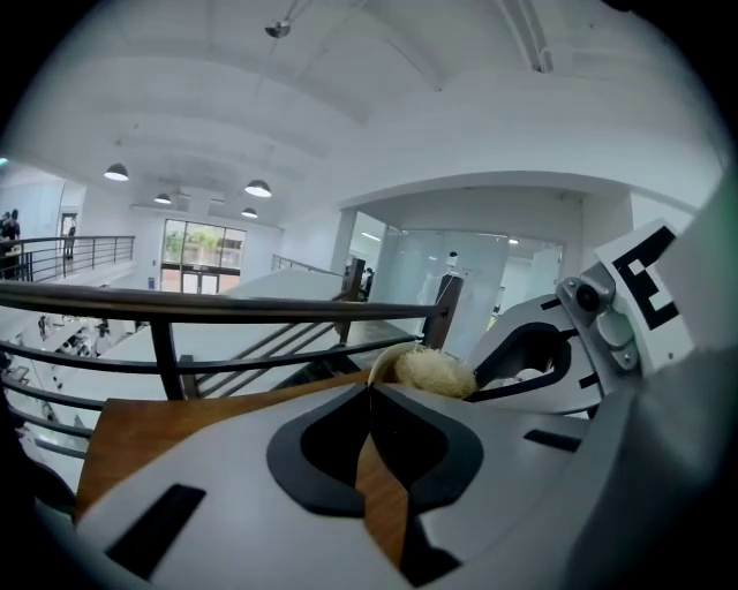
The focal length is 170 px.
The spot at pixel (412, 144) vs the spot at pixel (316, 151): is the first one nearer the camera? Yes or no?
yes

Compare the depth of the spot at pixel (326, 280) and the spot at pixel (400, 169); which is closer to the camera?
the spot at pixel (400, 169)

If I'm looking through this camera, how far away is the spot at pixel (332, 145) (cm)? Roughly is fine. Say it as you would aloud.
two hundred ninety-four centimetres

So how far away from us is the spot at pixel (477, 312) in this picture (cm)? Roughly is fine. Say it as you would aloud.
two hundred eighty-three centimetres

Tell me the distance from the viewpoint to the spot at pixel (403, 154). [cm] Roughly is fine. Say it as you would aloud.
one hundred sixty-eight centimetres

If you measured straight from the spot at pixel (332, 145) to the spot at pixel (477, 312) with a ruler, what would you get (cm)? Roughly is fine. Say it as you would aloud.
four hundred forty-one centimetres

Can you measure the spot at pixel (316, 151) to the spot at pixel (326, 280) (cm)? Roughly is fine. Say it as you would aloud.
three hundred eighteen centimetres

